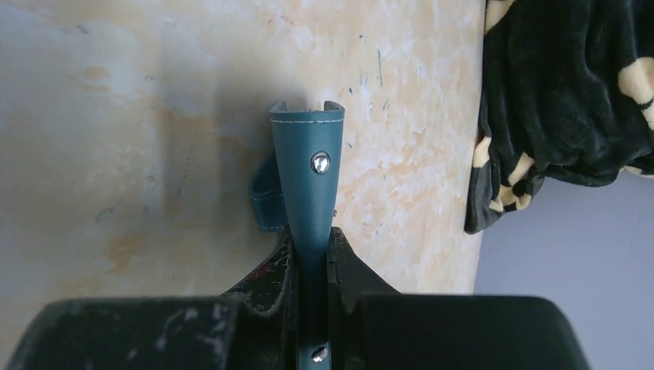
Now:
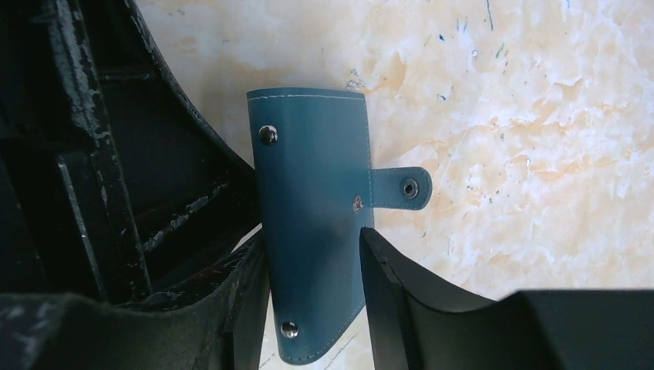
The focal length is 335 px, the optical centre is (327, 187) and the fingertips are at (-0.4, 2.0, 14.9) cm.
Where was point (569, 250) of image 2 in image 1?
[416, 260]
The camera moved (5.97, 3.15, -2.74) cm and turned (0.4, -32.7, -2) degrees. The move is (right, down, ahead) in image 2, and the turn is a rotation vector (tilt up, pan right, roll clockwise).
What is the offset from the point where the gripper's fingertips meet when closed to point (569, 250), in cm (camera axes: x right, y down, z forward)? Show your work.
In image 1: (416, 260)
Lens distortion: small
With the camera's turn undone = (416, 260) rotated by (-0.4, 32.7, 2) degrees = (689, 303)
Parallax in x = 689 - 569 = 120 px
Pixels from centre = 689 - 327 = 362 px
Depth = (focal length * move right - pixels from centre * move ahead) / parallax = (335 * 5.97 - 362 * (-2.74)) / 120 = (1999.95 - (-991.88)) / 120 = 2991.83 / 120 = 24.9 cm
Right of the camera ≈ 18.3 cm
Down from the camera ≈ 4.8 cm
From the fingertips = (right, down, depth) - fingertips = (18.3, 4.8, 24.9) - (-0.4, 2.0, 14.9) = (18.7, 2.8, 10.0) cm
Between the fingers? no
